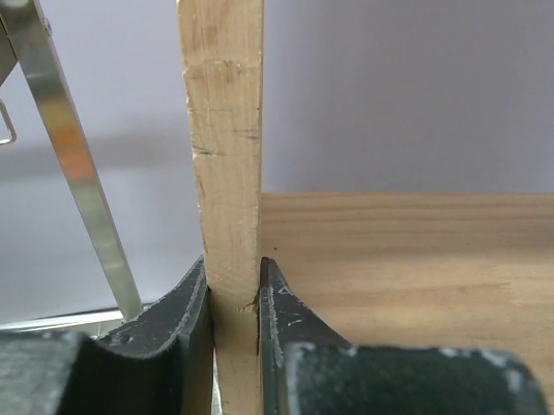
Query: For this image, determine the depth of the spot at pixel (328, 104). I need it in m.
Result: It's 0.374 meters away.
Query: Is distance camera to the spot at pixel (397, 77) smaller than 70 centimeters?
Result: Yes
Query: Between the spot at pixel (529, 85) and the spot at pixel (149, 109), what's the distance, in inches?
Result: It's about 13.7 inches.
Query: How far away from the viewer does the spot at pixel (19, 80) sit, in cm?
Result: It's about 30.8 centimeters away.
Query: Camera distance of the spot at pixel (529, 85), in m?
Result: Somewhere near 0.389 meters.
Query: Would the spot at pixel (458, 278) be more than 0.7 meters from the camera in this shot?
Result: No
